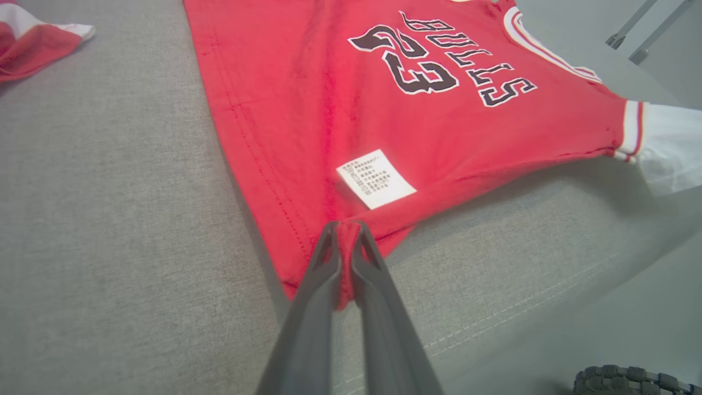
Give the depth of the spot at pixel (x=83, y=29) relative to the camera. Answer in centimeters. 17.8 centimeters.
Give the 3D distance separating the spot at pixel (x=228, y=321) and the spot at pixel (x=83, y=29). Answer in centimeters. 22.4 centimeters.
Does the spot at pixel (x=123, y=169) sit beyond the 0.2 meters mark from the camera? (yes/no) No.
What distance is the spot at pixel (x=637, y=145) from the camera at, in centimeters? 18.3 centimeters.
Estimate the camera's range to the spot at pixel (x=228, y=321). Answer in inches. 4.7 inches.
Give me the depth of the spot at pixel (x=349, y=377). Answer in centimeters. 12.4 centimeters.
